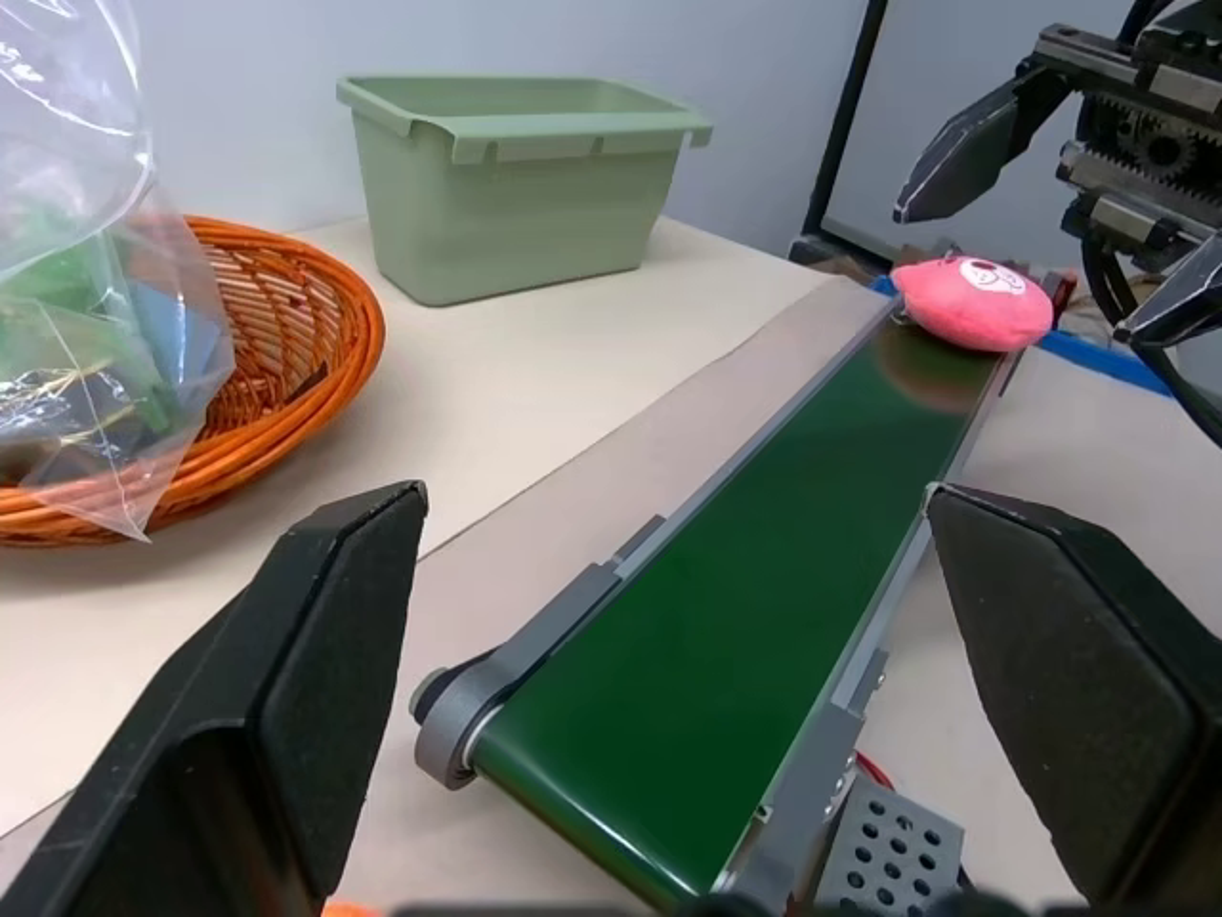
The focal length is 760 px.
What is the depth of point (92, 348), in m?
0.292
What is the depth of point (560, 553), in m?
0.376
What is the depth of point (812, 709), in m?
0.244
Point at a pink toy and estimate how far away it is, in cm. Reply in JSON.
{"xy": [970, 302], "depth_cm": 47.5}
